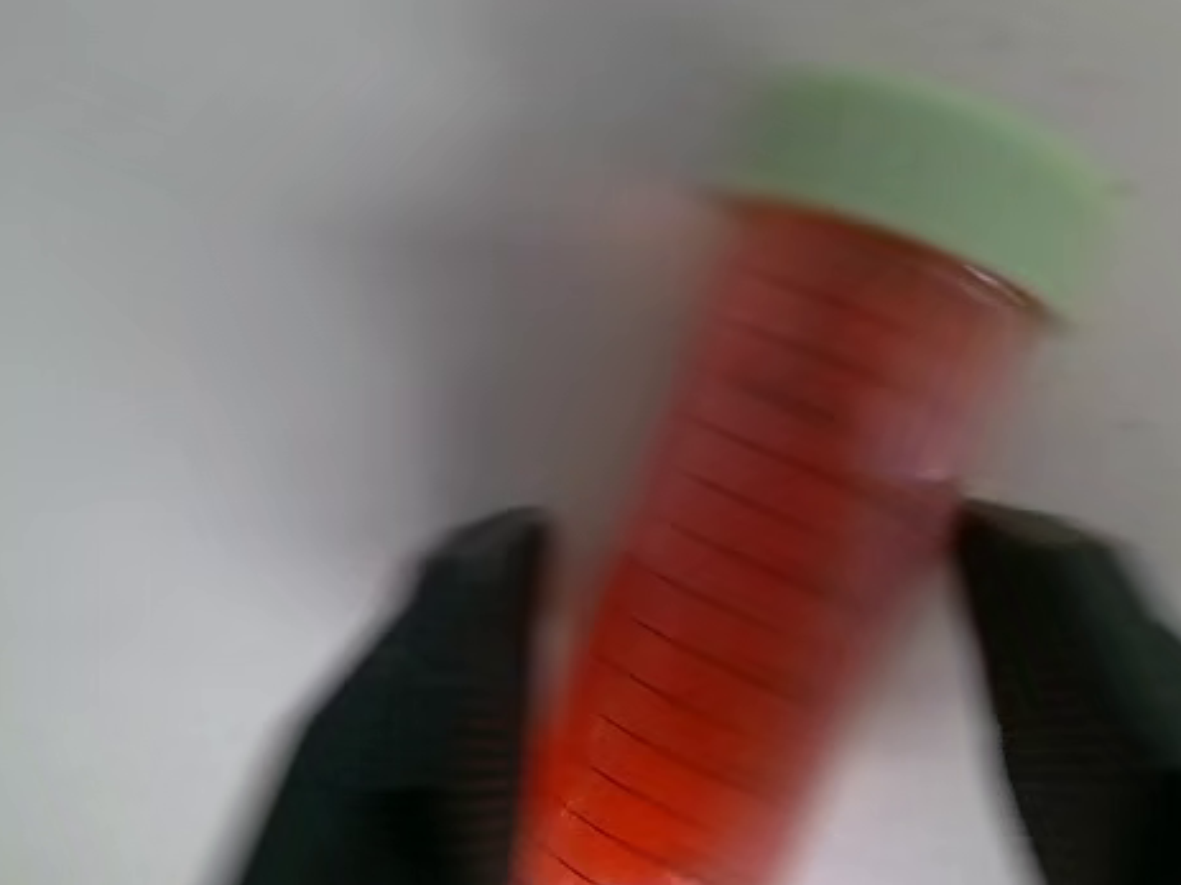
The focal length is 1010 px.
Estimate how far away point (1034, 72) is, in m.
0.097
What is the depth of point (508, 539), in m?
0.099
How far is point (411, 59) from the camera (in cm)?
10.5
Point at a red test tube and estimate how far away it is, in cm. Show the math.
Position in the image: (797, 587)
Edges: (638, 481), (921, 575)
Size in the image = √((921 - 638)² + (575 - 481)²) = 298 px
Physical size ≈ 3.0 cm
Depth = focal length · physical size / size in the image = 1010 · 3.0 / 298 = 10.2 cm
